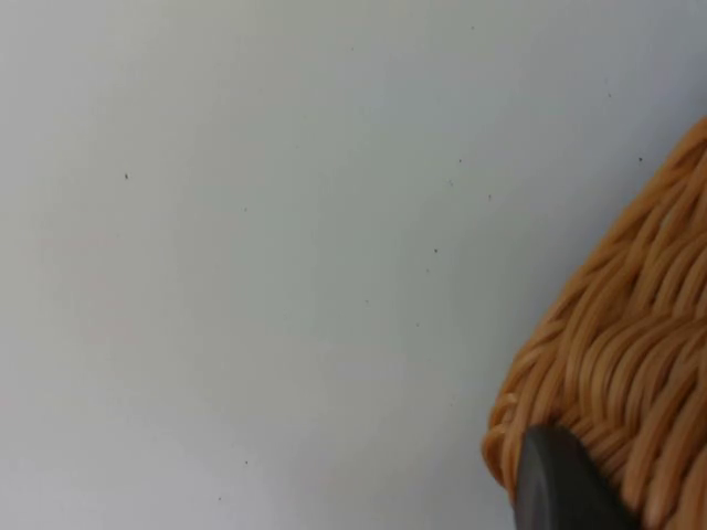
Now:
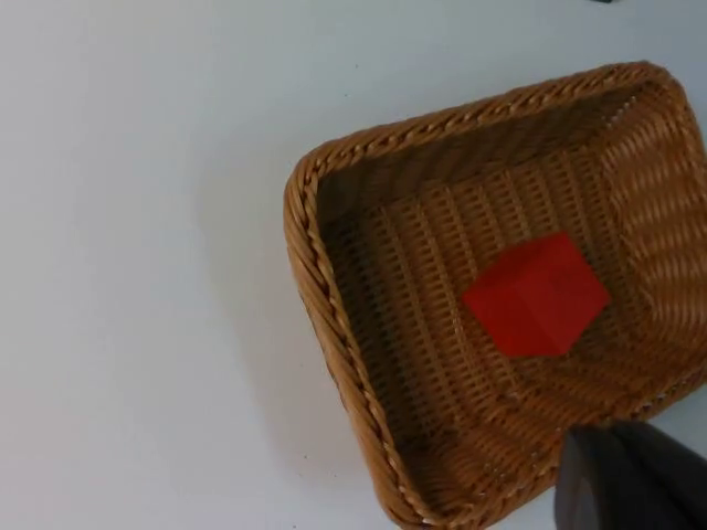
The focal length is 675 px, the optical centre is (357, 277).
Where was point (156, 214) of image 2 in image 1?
out of view
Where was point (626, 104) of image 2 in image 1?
out of view
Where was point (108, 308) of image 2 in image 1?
out of view
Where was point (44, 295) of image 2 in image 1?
out of view
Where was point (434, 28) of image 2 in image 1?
out of view
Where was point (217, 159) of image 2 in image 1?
out of view
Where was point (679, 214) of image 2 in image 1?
out of view
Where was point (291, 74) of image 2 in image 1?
out of view
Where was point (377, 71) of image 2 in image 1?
out of view
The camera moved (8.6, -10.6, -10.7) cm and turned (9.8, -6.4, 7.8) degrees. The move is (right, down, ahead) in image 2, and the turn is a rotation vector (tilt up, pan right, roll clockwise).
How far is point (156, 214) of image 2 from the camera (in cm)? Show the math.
Match in image 1: out of view, so can't triangulate
Estimated depth ≈ 34.2 cm
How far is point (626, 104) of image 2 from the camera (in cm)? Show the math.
Match in image 1: out of view, so can't triangulate
Estimated depth ≈ 43.6 cm
